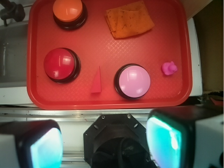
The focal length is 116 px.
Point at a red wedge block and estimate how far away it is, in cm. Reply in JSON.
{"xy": [96, 83], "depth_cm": 26.7}
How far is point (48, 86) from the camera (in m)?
0.280
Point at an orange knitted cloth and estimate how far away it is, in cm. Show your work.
Pixel: (128, 19)
Endpoints: (109, 26), (148, 14)
Size in pixels = sqrt((148 - 109)^2 + (26 - 14)^2) = 41 px
Physical size: about 10.3 cm
Distance from the camera = focal length * physical size / size in pixels = 116 * 10.3 / 41 = 29.1 cm
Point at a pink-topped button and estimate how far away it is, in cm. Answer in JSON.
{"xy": [134, 81], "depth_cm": 24.8}
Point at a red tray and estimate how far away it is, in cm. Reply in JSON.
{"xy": [175, 94], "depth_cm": 28.0}
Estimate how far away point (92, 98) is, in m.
0.281
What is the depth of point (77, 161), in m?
0.274
